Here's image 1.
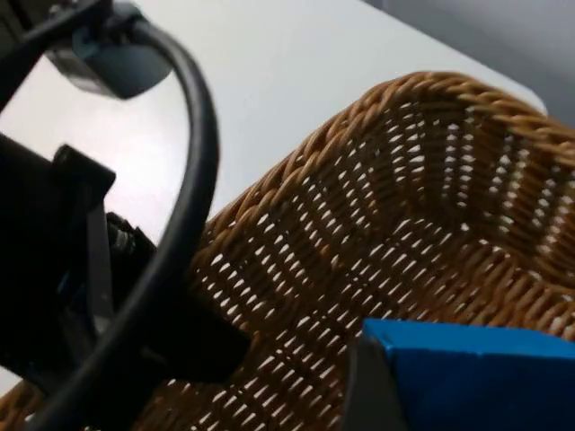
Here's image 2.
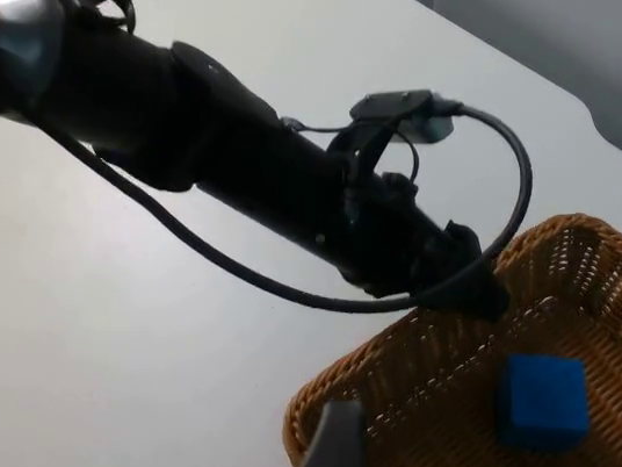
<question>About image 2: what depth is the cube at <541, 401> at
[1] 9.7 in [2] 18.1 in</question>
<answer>2</answer>
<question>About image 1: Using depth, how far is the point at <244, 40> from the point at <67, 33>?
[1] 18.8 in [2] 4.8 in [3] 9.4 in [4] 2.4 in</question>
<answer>1</answer>
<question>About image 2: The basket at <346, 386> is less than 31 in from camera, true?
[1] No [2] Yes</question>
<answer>2</answer>
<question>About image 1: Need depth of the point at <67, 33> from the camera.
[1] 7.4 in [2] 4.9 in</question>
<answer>1</answer>
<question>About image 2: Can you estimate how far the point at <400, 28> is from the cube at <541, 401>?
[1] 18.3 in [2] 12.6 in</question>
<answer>1</answer>
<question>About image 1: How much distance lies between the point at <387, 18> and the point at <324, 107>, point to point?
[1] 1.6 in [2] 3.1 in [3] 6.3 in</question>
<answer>3</answer>
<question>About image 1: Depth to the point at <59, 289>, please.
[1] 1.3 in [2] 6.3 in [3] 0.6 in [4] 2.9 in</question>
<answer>2</answer>
